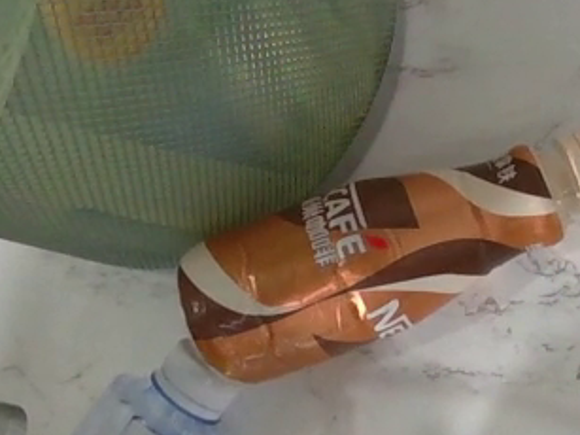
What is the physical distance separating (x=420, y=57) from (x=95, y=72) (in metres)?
0.171

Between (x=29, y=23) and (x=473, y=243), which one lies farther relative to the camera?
(x=473, y=243)

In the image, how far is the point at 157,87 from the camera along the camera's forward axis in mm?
215

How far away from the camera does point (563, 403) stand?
0.260 metres

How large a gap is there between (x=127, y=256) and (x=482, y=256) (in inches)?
5.60

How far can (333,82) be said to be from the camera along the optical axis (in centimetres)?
28.0

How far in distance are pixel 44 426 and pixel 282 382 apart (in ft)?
0.438

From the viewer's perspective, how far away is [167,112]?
0.735 ft

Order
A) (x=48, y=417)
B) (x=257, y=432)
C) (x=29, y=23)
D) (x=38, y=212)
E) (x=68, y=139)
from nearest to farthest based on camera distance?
(x=29, y=23) < (x=68, y=139) < (x=38, y=212) < (x=257, y=432) < (x=48, y=417)

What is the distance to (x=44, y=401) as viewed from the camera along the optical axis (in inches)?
14.58

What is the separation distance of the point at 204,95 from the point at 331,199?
0.064 metres

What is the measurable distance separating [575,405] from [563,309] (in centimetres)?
3.5

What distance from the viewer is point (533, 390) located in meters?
0.266

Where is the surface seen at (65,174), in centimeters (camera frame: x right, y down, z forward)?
(-6.6, -1.2, 22.2)

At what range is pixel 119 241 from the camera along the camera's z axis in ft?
0.926

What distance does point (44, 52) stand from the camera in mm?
179

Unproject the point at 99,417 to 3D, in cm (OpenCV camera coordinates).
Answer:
(-7.4, 7.7, 28.7)

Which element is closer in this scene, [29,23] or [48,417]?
[29,23]

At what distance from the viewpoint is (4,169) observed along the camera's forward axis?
0.207m

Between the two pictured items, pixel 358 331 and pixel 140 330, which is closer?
pixel 358 331

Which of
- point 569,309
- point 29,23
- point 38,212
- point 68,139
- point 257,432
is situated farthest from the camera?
point 257,432

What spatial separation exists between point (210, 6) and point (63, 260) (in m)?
0.218

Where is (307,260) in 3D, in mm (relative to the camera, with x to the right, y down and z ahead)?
(6, 15, 257)
